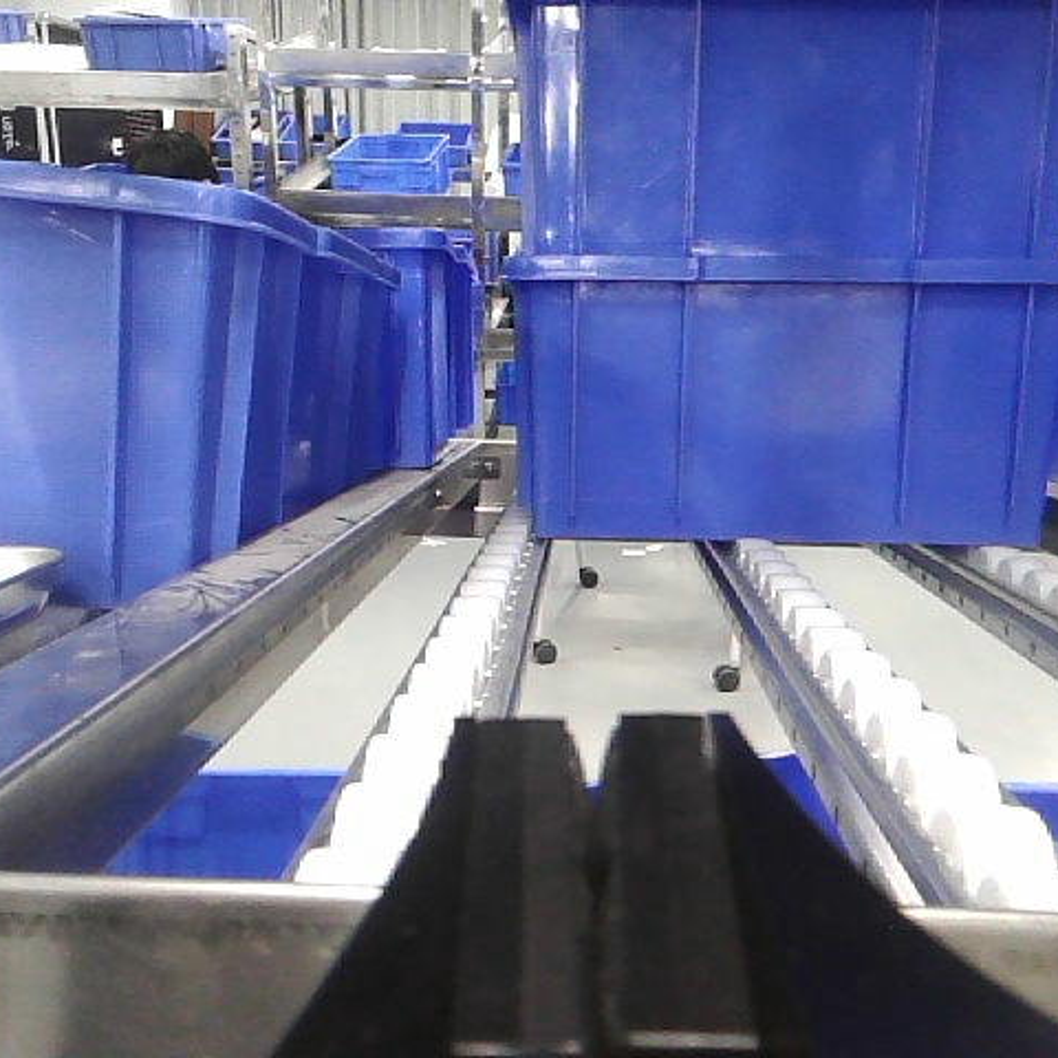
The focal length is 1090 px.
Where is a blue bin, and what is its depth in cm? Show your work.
Position in the image: (93, 417)
Opposite edges: (55, 546), (95, 173)
Apparent size = √((95 - 55)² + (546 - 173)²) = 375 px
Actual size ≈ 14.5 cm
Distance from the camera = focal length × actual size / apparent size = 1090 × 14.5 / 375 = 42.1 cm
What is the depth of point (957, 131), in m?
0.615
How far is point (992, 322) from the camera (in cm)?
61.2
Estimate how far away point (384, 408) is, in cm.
89.3
